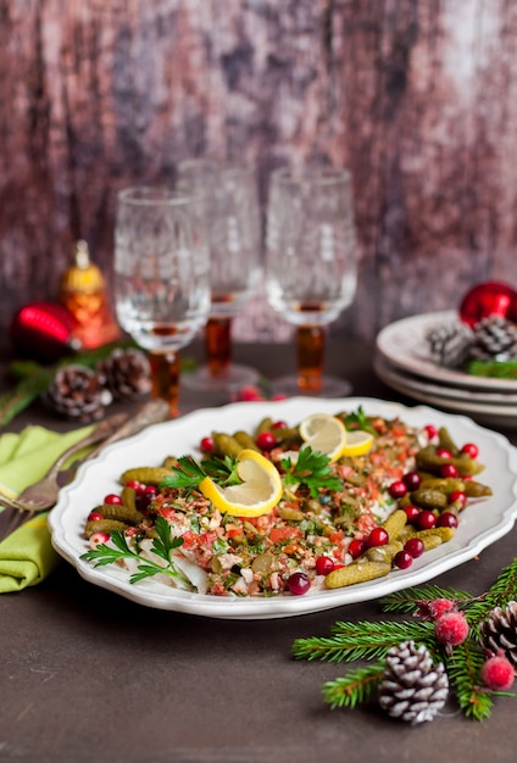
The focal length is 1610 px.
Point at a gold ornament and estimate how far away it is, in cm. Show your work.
Pixel: (88, 300)
Edges: (77, 241), (99, 345)
Size in pixels = sqrt((99 - 77)**2 + (345 - 241)**2) = 106 px
Physical size ~ 8.7 cm
Depth = focal length * physical size / size in pixels = 1610 * 8.7 / 106 = 132.1 cm
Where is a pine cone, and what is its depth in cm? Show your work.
Pixel: (412, 684)
Edges: (405, 641), (420, 722)
Size in pixels = sqrt((420 - 405)**2 + (722 - 641)**2) = 82 px
Physical size ~ 3.9 cm
Depth = focal length * physical size / size in pixels = 1610 * 3.9 / 82 = 76.6 cm
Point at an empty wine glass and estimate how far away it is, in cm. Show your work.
Pixel: (227, 266)
Edges: (224, 393), (227, 163)
Size in pixels = sqrt((227 - 224)**2 + (393 - 163)**2) = 230 px
Physical size ~ 17.7 cm
Depth = focal length * physical size / size in pixels = 1610 * 17.7 / 230 = 123.9 cm
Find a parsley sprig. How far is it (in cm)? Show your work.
Pixel: (144, 562)
Edges: (83, 553), (172, 555)
Size in pixels = sqrt((172 - 83)**2 + (555 - 553)**2) = 89 px
Physical size ~ 4.7 cm
Depth = focal length * physical size / size in pixels = 1610 * 4.7 / 89 = 85.0 cm
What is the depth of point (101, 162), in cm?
134.3
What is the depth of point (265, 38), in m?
1.299
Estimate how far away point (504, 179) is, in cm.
133.9
